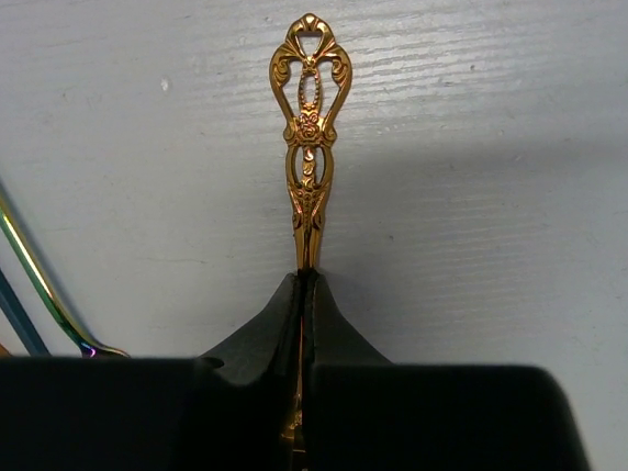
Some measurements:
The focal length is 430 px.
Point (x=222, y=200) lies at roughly 5.8 inches from the camera.
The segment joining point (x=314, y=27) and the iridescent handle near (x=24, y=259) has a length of 5.2 inches.
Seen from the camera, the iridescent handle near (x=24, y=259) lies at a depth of 6.3 inches.
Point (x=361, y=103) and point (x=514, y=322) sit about 3.5 inches from each other.
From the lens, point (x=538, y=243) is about 5.4 inches away.
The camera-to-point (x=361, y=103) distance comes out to 5.3 inches.
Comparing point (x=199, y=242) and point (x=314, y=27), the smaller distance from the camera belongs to point (x=314, y=27).
